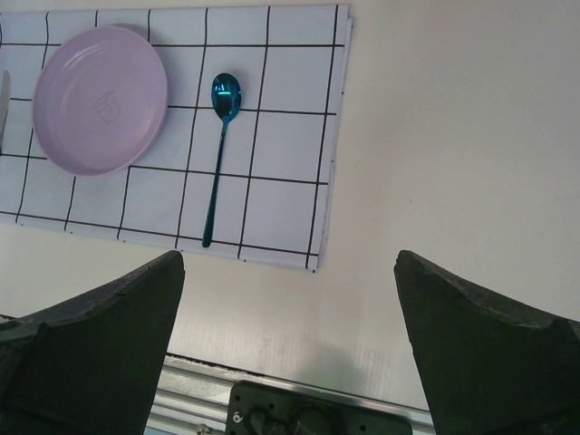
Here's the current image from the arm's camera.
the plate near x=100, y=100 to the cloth near x=290, y=136 straight line (inches) ... 10.6
point x=333, y=54 depth (inches) ... 16.3
3D dist point x=78, y=335 to the off-white dinner table near x=452, y=136 (inches) ... 15.5
distance from camera to the off-white dinner table near x=452, y=136 (inches) ... 15.0
the cloth near x=290, y=136 camera depth (inches) ... 16.5
the plate near x=100, y=100 depth (inches) ... 18.6
depth at point x=78, y=335 (inches) ... 3.0
